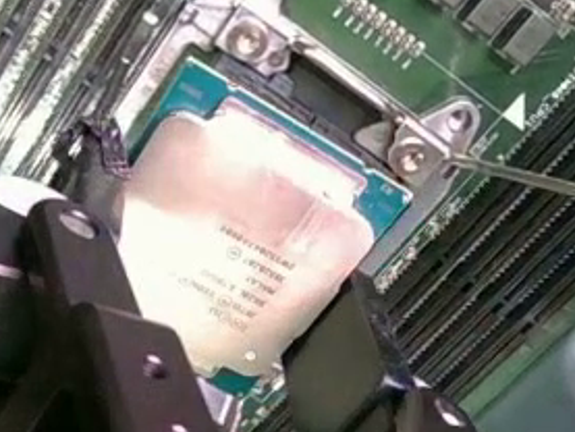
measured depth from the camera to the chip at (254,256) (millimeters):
143
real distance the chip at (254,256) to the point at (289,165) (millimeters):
17
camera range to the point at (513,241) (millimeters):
211
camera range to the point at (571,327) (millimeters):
225
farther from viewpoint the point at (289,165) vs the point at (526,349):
point at (526,349)
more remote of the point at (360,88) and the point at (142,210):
point at (360,88)
